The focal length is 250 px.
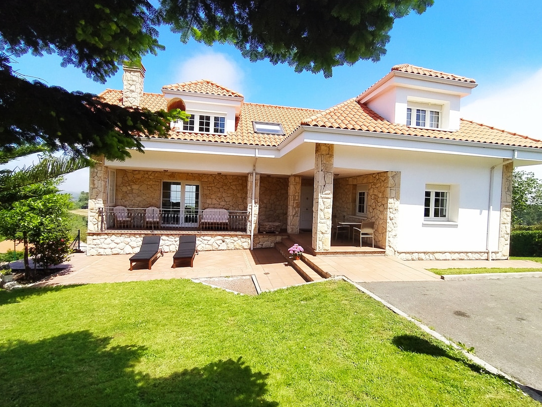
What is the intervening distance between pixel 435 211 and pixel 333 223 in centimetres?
550

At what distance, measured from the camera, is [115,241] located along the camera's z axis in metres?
11.9

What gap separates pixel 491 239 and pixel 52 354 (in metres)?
14.2

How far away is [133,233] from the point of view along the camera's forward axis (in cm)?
1207

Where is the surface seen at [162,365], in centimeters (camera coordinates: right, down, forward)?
(-162, 243, 379)

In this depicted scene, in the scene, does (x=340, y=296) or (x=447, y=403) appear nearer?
(x=447, y=403)

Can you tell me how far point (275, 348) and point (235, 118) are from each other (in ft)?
42.6

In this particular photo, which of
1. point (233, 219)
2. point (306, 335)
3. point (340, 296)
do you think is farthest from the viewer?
point (233, 219)

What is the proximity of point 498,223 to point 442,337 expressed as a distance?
372 inches

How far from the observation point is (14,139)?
8.66ft

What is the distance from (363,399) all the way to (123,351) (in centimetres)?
377

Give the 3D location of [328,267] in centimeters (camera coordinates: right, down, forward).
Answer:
(180, 201, 786)

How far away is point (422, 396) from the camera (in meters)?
2.92

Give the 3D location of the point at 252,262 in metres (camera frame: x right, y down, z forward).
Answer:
(-0.77, 2.44, 10.45)

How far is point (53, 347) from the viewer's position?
435cm

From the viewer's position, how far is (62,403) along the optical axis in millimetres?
3033

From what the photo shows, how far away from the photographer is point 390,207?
979cm

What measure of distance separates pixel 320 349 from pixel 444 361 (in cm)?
169

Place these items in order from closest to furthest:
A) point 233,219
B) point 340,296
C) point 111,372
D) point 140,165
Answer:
point 111,372, point 340,296, point 140,165, point 233,219

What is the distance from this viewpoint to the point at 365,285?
648 cm

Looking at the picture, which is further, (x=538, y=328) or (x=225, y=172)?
(x=225, y=172)

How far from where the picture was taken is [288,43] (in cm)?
273

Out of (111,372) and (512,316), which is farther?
(512,316)
